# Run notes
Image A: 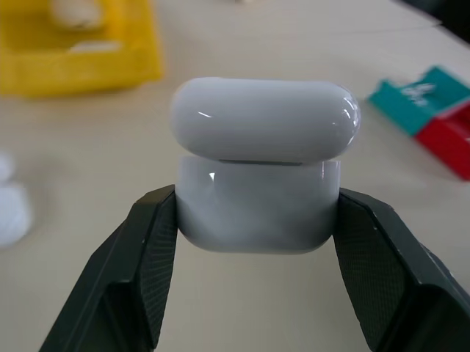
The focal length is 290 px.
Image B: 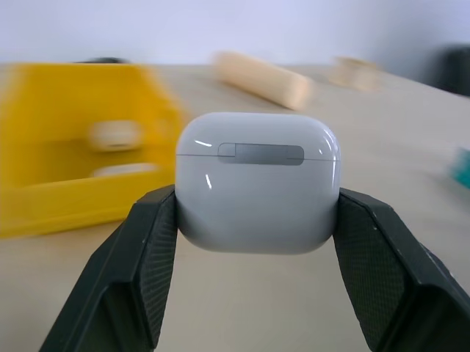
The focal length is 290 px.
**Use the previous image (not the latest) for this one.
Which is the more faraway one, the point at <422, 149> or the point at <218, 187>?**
point at <422, 149>

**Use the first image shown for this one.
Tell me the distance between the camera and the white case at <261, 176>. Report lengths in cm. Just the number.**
8.2

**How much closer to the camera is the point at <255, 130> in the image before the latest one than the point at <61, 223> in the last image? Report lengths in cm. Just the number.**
11.2

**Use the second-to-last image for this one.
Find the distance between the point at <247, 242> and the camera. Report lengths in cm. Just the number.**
8.5

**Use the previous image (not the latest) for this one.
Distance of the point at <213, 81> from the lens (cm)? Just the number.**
7.7

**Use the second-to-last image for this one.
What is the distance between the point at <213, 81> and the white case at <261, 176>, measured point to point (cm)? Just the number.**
2.9

